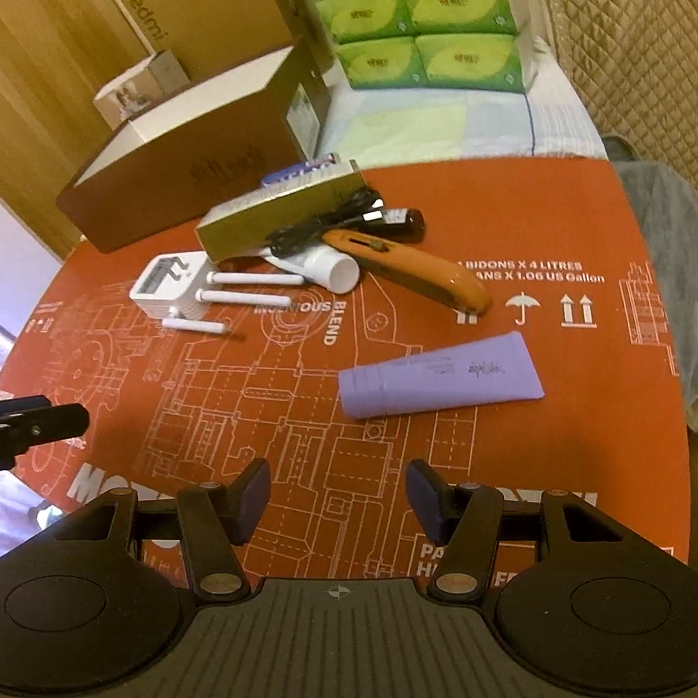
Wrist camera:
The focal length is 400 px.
1. Is the list [the white tube at pixel (329, 269), the white router] already sorted by image x from smallest to largest, with x growing rightward?
1) no 2) yes
1) no
2. To hold on to the white router with a single half-width crop, which side should I cut away, left or right?
1) left 2) right
2) right
